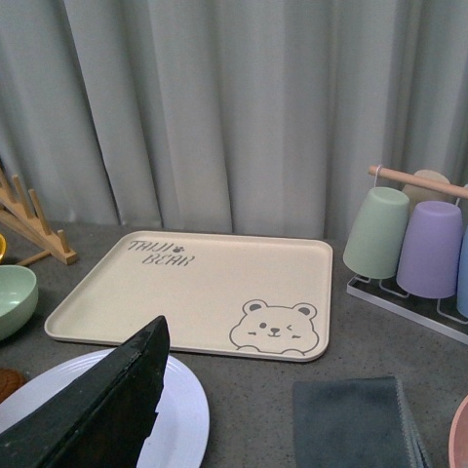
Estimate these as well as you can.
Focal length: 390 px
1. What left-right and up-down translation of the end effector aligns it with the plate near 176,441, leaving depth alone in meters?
0.113 m left / 0.273 m down
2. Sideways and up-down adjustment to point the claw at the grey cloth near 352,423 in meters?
0.054 m right / 0.279 m down
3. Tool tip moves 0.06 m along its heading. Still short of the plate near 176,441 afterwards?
yes
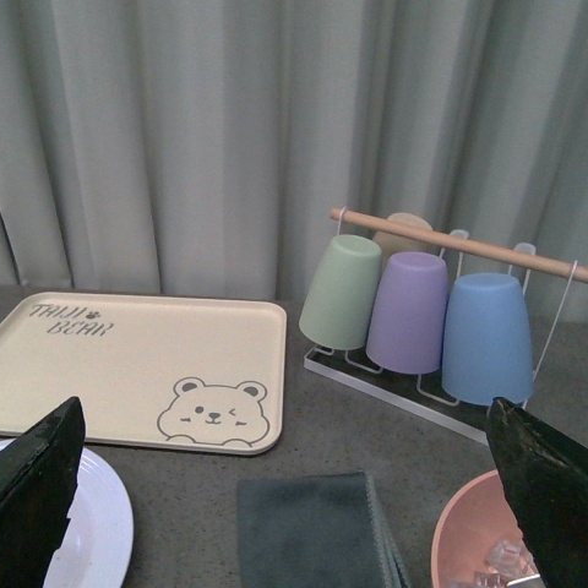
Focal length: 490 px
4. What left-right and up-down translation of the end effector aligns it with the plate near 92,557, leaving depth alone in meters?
0.114 m left / 0.272 m down
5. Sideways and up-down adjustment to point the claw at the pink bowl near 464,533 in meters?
0.145 m right / 0.228 m down
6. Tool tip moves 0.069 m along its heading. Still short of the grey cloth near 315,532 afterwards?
yes
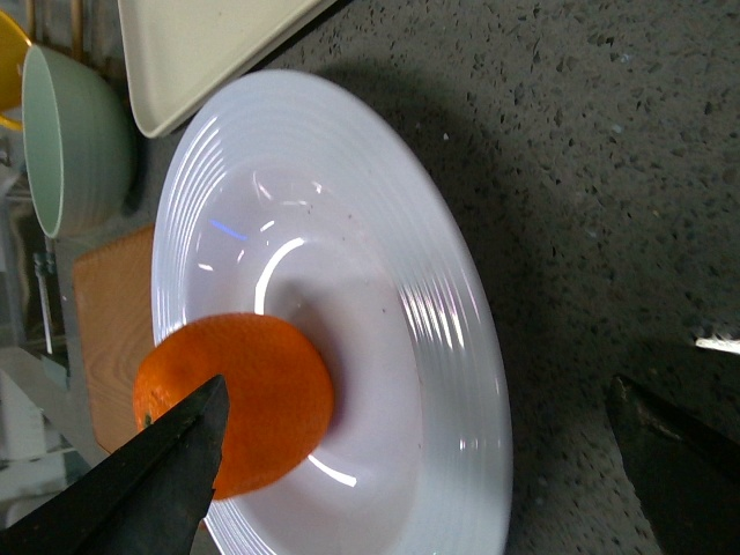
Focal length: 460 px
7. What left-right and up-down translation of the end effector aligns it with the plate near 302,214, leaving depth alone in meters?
0.036 m left / 0.001 m up
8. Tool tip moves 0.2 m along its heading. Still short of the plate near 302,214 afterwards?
no
